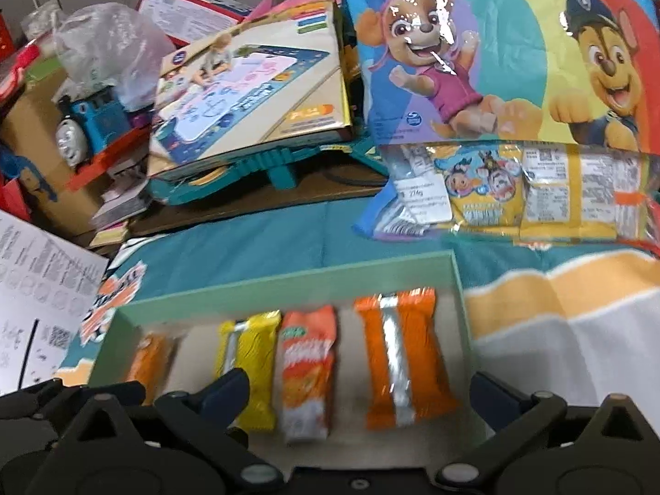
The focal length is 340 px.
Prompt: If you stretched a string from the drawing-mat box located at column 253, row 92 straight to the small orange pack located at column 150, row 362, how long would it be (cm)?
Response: Around 35.9 centimetres

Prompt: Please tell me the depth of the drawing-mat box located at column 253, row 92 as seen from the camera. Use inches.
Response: Around 15.4 inches

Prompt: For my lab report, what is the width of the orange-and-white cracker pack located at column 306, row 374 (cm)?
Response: Around 4.2 centimetres

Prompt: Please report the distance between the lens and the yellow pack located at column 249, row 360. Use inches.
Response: Around 11.3 inches

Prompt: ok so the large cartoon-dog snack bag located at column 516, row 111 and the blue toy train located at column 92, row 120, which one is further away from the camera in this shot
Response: The blue toy train

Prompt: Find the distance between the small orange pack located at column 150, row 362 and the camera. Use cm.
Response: Around 30.6 centimetres

